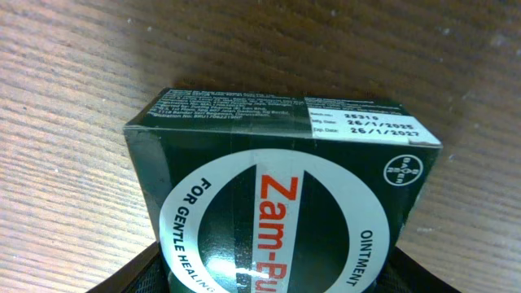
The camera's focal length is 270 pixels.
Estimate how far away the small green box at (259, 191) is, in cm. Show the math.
Actual span ≈ 6.1 cm
Edge pixels: (142, 190), (418, 193)
Span in the image = √((418 − 142)² + (193 − 190)²) = 276 px
Depth = focal length × actual span / span in the image = 270 × 6.1 / 276 = 6.0 cm
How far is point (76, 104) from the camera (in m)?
0.077
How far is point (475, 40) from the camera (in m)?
0.062
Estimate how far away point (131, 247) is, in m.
0.107
